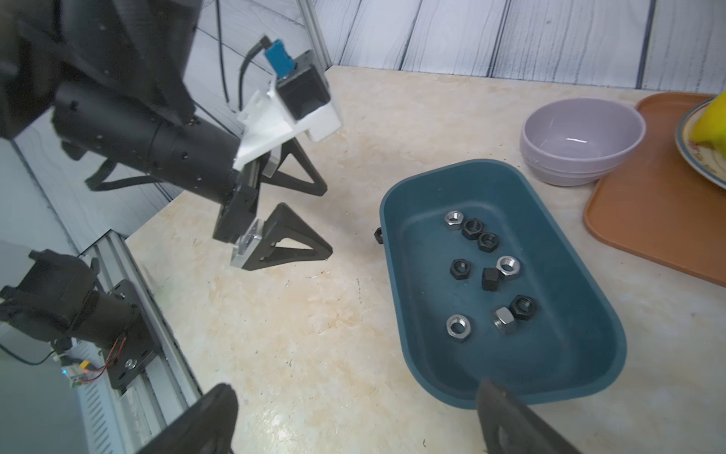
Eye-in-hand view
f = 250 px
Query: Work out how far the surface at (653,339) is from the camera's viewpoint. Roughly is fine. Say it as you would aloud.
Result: Two hundred twenty-three millimetres.
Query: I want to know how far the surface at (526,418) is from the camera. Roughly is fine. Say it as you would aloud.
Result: Seventy-one millimetres.
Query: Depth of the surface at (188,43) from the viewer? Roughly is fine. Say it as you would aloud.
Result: One hundred forty-five millimetres.
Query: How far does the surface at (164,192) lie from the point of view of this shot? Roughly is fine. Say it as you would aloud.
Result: Six hundred forty-two millimetres.
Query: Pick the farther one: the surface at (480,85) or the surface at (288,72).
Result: The surface at (480,85).
